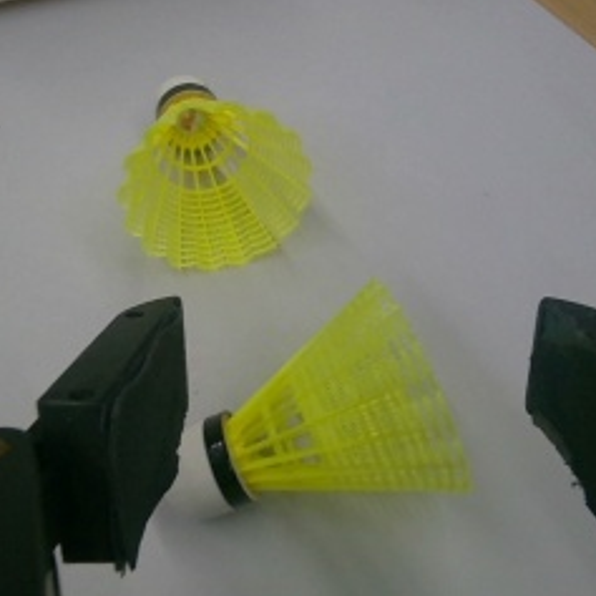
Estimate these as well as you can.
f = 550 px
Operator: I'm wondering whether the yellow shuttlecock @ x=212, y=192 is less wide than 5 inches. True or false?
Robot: True
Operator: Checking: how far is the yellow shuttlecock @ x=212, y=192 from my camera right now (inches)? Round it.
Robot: 8 inches
